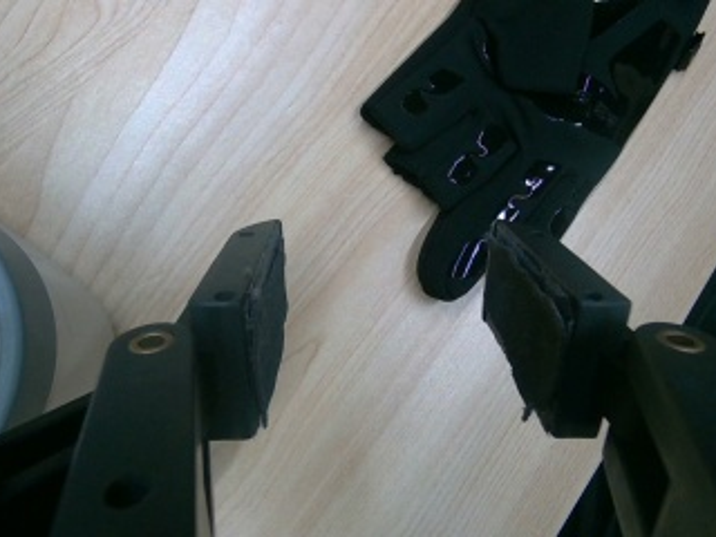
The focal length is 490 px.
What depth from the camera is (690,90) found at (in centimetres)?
23.5

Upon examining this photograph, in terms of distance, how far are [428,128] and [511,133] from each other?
0.04 m

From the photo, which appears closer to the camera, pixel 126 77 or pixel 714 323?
pixel 126 77

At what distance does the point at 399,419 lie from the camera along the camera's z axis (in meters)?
0.19

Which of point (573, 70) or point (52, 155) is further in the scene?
point (573, 70)

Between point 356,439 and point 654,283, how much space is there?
14.9cm

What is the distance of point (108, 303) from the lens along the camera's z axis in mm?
180

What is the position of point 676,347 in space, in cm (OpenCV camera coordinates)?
(4.7, 1.2, 7.1)

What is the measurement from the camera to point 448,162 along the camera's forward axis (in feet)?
0.64

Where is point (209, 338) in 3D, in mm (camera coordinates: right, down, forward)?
(-24, 12, 79)

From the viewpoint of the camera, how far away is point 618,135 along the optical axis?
0.21 metres

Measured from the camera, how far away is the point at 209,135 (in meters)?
0.20

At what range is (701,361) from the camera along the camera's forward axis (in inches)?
2.65

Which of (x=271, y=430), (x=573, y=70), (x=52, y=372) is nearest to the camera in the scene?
(x=52, y=372)

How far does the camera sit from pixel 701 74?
237 millimetres

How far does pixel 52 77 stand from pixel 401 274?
158mm

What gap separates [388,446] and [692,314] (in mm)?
155

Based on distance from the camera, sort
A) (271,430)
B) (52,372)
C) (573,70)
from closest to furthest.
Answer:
(52,372) < (271,430) < (573,70)

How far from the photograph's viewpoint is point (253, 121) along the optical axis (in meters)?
0.20

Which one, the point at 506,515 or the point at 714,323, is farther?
the point at 714,323

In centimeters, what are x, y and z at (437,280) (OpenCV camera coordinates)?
(3.1, 0.5, 18.8)

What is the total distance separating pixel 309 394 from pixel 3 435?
0.13 metres

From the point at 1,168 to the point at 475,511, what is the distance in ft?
0.74
